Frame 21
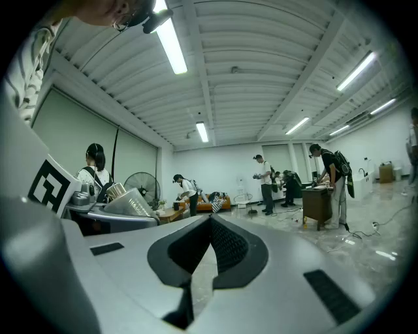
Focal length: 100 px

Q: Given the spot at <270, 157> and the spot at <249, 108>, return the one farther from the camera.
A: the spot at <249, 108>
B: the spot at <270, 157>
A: B
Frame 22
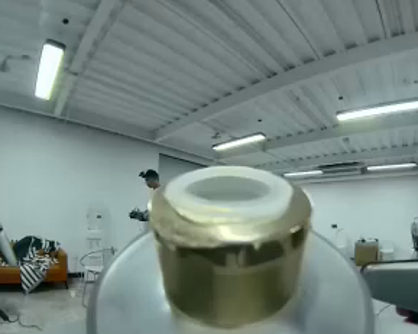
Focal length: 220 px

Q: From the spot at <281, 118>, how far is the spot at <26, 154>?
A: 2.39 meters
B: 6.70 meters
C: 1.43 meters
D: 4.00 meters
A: D
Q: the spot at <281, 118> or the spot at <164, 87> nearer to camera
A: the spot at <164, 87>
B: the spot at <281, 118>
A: A
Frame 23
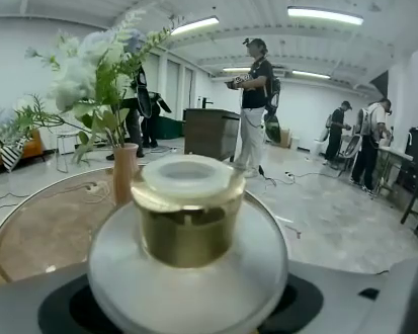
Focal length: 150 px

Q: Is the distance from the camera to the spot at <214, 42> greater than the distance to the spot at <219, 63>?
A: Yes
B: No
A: B
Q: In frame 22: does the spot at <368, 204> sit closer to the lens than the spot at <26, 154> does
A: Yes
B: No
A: B
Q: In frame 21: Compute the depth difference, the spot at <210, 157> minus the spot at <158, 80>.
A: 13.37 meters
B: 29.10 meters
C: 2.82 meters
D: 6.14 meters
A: C
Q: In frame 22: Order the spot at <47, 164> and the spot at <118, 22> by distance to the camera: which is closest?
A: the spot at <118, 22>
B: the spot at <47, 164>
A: A
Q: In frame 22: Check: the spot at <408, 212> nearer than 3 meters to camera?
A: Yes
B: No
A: B
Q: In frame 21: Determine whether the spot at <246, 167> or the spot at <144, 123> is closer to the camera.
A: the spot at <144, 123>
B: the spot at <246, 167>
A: A
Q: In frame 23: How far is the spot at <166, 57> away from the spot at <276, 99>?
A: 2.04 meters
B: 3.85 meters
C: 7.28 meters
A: B
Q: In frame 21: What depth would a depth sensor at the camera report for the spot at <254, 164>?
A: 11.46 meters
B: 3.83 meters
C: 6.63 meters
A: B
